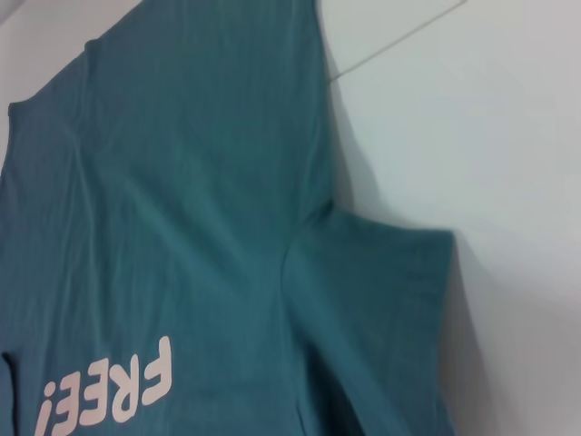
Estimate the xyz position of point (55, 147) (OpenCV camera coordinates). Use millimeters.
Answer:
(-305, -93, 706)

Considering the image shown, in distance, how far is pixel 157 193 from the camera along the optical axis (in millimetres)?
523

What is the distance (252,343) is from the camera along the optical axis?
0.38 meters

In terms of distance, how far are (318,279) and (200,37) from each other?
0.35 m

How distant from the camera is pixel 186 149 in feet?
1.72

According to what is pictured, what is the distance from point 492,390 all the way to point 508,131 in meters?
0.15

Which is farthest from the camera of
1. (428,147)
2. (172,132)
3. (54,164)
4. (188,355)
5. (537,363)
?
(54,164)

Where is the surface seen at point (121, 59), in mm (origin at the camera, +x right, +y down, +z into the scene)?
(-216, -200, 686)

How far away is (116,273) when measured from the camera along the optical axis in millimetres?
516

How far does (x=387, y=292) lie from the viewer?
1.080ft

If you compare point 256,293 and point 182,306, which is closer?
point 256,293

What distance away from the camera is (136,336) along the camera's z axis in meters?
0.46

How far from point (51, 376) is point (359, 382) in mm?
337

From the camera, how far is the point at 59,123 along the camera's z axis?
2.386 ft

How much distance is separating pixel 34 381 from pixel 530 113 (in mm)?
491

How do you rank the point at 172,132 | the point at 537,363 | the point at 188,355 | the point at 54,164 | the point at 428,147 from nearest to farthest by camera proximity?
the point at 537,363 → the point at 428,147 → the point at 188,355 → the point at 172,132 → the point at 54,164

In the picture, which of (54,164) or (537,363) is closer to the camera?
(537,363)

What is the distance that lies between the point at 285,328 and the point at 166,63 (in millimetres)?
377

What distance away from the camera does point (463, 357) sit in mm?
291

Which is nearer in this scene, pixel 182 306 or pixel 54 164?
pixel 182 306

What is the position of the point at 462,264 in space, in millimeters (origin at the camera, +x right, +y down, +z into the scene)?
(94, 25, 310)

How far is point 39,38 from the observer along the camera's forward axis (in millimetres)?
913
